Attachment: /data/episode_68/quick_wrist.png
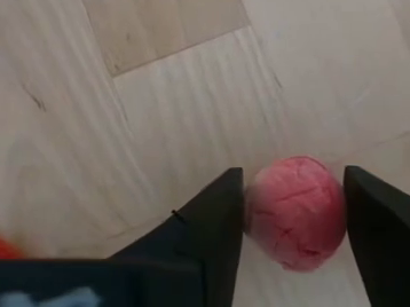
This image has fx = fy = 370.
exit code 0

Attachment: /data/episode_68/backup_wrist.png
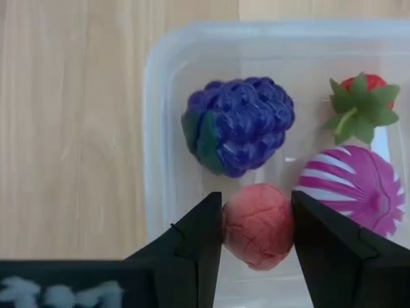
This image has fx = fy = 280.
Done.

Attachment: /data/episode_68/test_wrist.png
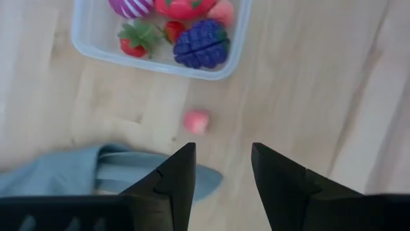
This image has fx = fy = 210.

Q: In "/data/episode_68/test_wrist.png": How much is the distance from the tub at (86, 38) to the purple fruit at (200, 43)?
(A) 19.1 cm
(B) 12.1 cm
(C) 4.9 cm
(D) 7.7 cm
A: (B) 12.1 cm
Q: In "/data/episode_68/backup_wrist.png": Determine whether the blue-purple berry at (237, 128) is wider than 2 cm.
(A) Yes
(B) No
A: (A) Yes
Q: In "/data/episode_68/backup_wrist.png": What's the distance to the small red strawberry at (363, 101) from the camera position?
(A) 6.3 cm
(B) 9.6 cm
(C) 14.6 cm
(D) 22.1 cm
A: (C) 14.6 cm
